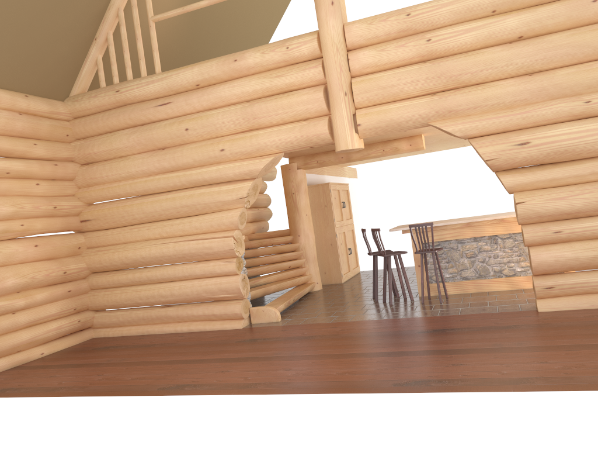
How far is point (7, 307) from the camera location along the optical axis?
7972 mm

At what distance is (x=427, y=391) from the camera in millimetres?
4625

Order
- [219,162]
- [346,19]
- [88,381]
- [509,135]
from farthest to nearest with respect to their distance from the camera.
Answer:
[219,162] > [346,19] > [509,135] > [88,381]

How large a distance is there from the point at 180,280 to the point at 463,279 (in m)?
4.94

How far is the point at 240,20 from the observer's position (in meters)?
12.8

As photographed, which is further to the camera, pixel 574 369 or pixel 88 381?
pixel 88 381

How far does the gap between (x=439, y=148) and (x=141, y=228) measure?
28.1ft

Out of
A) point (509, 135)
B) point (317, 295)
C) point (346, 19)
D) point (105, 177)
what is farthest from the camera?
point (317, 295)

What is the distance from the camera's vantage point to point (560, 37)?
6.77 metres

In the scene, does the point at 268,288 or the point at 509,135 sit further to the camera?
the point at 268,288

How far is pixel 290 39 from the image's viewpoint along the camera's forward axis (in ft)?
26.6

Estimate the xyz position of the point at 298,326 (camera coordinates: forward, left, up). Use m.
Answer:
(8.11, 0.01, -1.60)

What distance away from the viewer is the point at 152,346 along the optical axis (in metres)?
8.08

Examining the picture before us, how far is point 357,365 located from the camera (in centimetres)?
567

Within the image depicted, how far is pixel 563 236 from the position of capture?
22.6 feet

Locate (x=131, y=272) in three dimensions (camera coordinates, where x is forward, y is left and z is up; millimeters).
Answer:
(9309, 3007, -856)

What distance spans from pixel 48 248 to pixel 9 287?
3.46 feet

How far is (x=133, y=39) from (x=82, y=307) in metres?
5.25

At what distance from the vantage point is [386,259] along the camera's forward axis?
9.11 metres

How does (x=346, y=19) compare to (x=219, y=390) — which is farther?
(x=346, y=19)

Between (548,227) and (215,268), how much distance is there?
5106 millimetres

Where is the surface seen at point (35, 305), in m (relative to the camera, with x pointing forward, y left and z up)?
(8.51, 4.32, -1.33)

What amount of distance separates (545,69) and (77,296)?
8.44 meters
